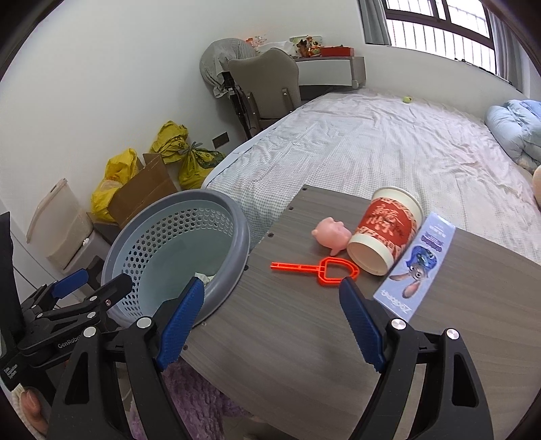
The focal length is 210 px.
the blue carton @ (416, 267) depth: 17cm
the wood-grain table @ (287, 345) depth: 18cm
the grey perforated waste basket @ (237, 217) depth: 29cm
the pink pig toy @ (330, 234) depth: 22cm
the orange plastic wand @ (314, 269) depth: 22cm
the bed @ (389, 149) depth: 55cm
